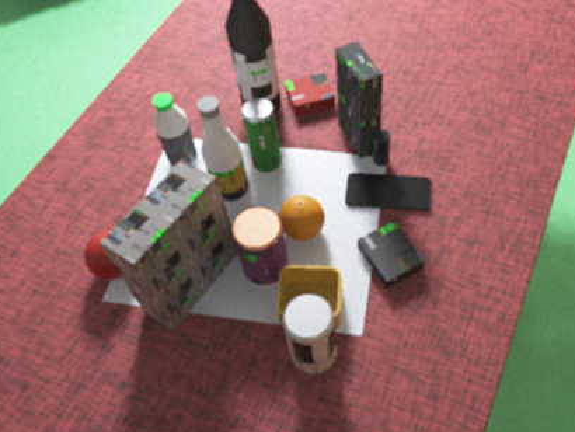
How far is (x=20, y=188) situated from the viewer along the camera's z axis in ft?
3.699

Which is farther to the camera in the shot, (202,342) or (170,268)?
(202,342)

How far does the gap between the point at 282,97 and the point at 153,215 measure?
473 mm

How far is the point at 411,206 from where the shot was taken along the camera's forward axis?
101.3cm

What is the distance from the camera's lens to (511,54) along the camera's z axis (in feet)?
3.971

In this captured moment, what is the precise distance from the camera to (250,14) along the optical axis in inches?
39.48

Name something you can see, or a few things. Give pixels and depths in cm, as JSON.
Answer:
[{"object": "box", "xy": [310, 93], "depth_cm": 115.9}, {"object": "bottle", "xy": [250, 39], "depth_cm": 102.4}, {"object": "can", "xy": [310, 333], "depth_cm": 78.0}]

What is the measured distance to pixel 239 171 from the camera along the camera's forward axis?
0.971 metres

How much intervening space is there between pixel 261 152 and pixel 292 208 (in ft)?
0.447

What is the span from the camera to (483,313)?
0.901 metres

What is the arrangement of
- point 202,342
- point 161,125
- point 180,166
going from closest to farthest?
point 180,166 < point 202,342 < point 161,125

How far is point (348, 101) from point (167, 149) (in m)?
0.317

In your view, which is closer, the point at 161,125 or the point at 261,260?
the point at 261,260

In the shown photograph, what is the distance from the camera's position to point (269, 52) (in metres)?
1.067

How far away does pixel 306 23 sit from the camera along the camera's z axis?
51.96 inches

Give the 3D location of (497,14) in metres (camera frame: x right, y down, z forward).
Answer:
(0.440, -0.423, 1.282)

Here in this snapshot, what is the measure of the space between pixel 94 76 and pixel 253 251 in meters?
1.618

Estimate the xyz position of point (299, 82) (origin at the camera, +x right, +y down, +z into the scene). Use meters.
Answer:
(0.023, -0.254, 1.179)
